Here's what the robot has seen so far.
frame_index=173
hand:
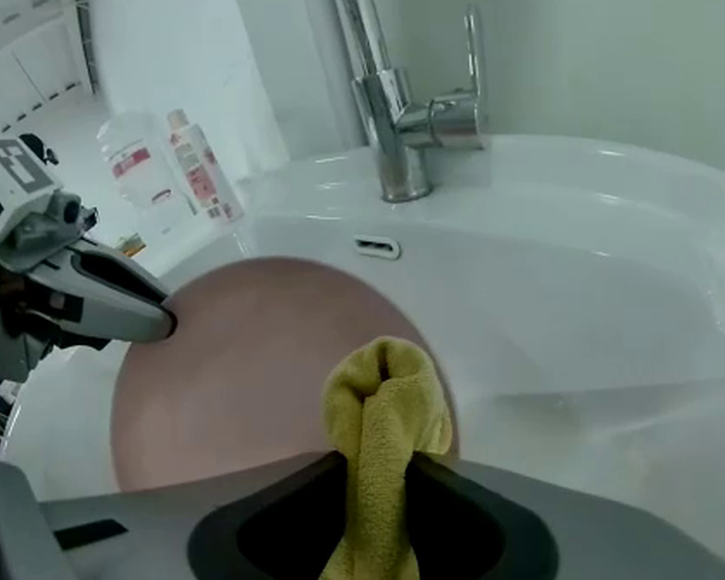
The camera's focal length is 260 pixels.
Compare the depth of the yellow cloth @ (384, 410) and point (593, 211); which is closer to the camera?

The yellow cloth @ (384, 410)

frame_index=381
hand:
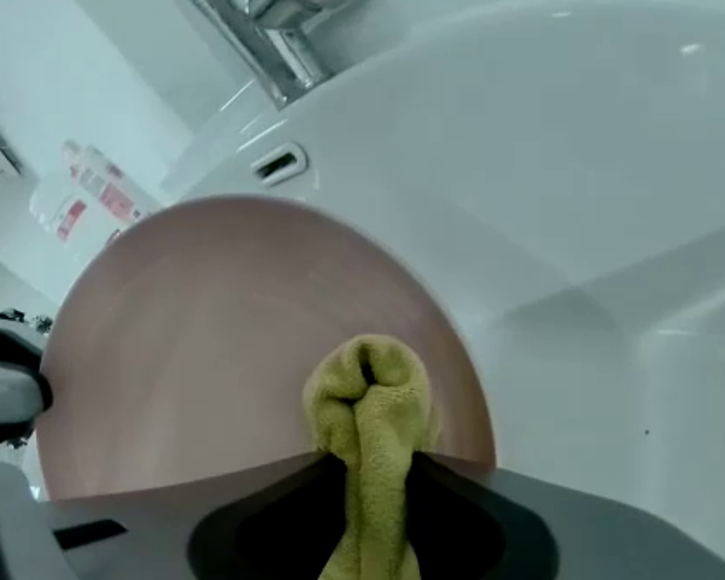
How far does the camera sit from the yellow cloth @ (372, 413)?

8.7 cm

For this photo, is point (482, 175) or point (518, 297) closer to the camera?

Point (482, 175)

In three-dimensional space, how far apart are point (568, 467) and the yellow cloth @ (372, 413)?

11.4 cm

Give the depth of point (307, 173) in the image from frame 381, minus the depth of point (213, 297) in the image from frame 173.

-3.0 cm

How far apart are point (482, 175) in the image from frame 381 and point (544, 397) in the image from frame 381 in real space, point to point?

10.9 cm

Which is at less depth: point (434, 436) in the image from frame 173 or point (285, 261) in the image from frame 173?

Point (434, 436) in the image from frame 173

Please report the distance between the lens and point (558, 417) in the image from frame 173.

14.8 cm

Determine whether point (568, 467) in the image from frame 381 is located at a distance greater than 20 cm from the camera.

No

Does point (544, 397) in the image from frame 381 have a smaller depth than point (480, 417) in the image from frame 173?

Yes

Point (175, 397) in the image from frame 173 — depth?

16.2 cm

